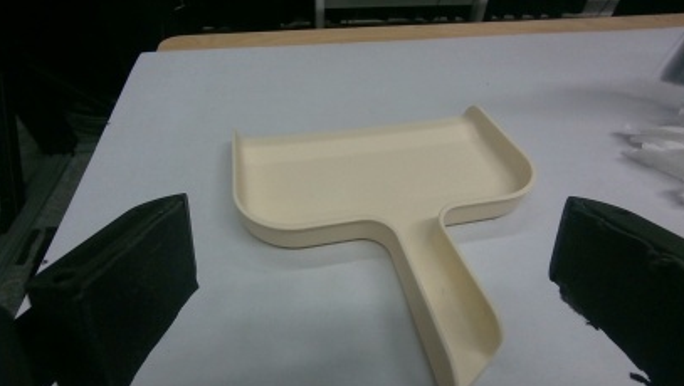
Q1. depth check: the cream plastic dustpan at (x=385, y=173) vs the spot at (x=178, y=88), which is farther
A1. The spot at (x=178, y=88).

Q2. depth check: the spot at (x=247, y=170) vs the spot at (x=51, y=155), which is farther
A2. The spot at (x=51, y=155).

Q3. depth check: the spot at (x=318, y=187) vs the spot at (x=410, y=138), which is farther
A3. The spot at (x=410, y=138).

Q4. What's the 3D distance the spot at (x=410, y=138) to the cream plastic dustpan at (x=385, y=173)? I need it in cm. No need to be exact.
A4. About 4cm.

